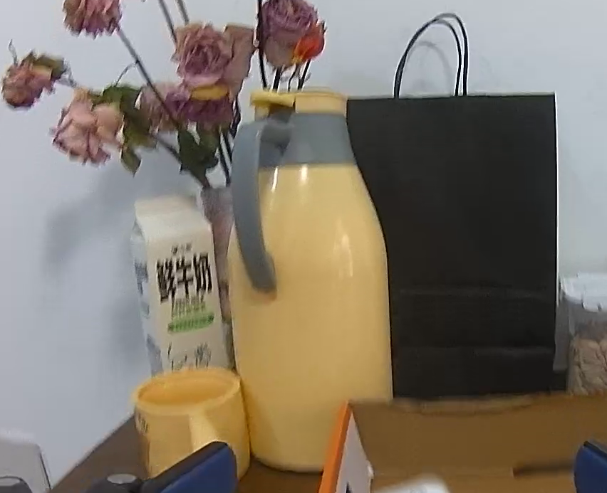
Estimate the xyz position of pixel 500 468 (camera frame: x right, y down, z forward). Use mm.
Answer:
(155, 178, 380)

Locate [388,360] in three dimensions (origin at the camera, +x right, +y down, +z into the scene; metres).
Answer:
(0.075, 0.101, 0.462)

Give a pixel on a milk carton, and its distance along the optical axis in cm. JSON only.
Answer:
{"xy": [176, 287], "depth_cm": 52.7}

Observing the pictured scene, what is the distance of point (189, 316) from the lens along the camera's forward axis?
534 millimetres

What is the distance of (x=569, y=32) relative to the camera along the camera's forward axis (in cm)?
56.8

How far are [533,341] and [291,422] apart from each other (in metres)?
0.268

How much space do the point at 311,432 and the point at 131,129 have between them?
0.354m

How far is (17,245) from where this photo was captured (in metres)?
0.795

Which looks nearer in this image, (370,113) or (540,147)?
(540,147)

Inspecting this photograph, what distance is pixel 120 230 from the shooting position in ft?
2.428

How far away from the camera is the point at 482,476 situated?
0.379 metres

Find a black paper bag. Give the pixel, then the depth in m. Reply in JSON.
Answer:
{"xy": [467, 253], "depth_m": 0.522}

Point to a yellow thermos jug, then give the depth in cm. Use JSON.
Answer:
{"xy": [303, 301], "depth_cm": 41.2}

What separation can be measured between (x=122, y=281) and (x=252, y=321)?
1.283 ft

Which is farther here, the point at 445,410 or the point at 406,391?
the point at 406,391

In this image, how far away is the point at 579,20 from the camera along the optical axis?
56.2 cm

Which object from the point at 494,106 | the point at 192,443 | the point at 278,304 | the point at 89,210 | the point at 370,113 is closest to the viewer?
the point at 192,443

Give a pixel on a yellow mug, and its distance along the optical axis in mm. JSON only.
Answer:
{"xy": [190, 417], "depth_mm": 384}

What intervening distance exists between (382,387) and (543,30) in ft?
1.554

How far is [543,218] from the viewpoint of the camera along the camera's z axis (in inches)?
19.33

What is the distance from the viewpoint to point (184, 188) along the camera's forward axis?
70.6 centimetres
